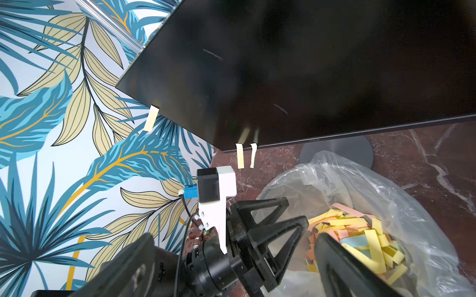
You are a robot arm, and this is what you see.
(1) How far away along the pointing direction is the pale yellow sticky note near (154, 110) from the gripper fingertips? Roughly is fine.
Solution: Approx. 0.34m.
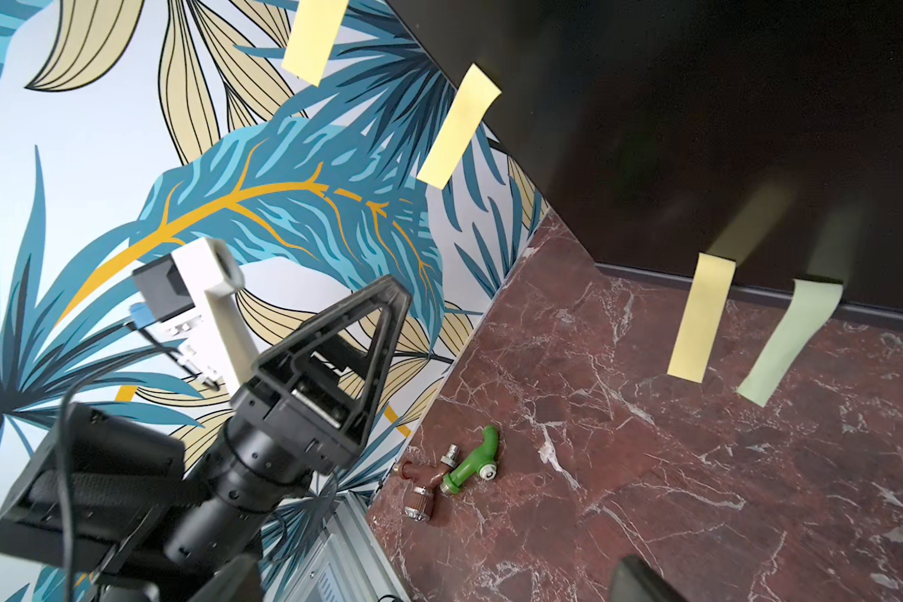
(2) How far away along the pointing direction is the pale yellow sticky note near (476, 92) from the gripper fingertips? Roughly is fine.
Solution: Approx. 0.18m.
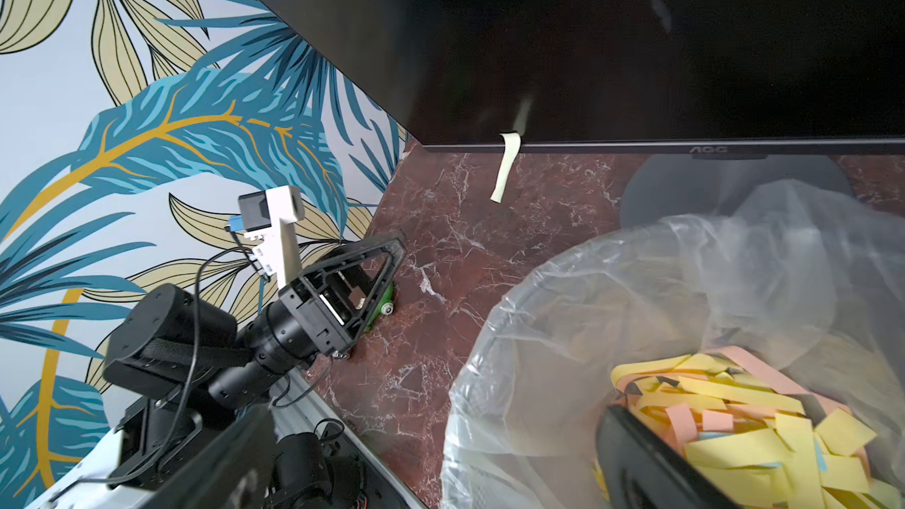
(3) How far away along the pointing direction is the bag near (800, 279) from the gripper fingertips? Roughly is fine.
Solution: Approx. 0.06m.
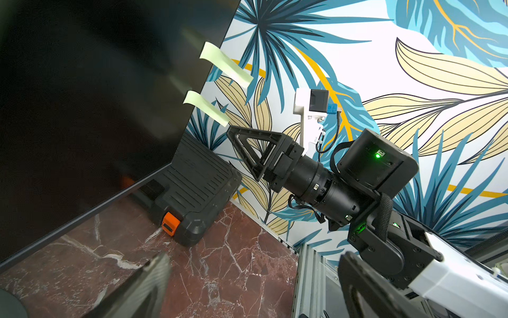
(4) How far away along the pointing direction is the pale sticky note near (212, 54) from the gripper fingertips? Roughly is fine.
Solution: Approx. 0.19m.
